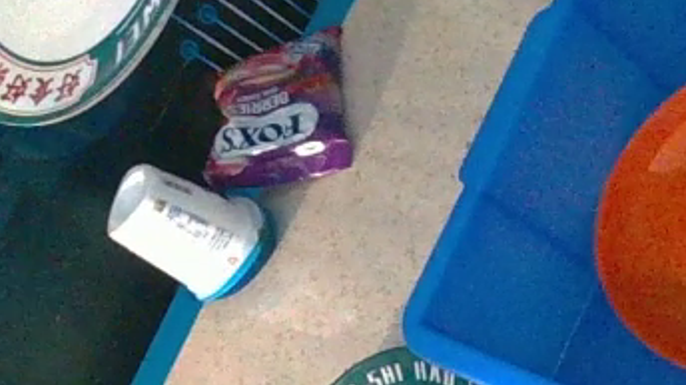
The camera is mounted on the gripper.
For a 50 millimetres opening, is the purple snack packet narrow enough? Return a boolean.
false
Let me know whether the white cup exceeds 100 millimetres in width. Return a boolean.
false
Give the depth of the white cup relative to the camera. Answer in a sentence.
The camera sees the white cup at a depth of 596 millimetres.
What's the range from the camera to the purple snack packet? Answer in a sentence.
The estimated depth of the purple snack packet from the camera is 620 millimetres.
Estimate the real-world distance between the purple snack packet at x=280, y=132 and the white cup at x=186, y=230. Answer in a sentence.
The straight-line distance between the purple snack packet and the white cup is 109 millimetres.
What is the true length of the white cup, not its size in pixels? Answer in a sentence.
The longest visible dimension of the white cup is 127 millimetres.
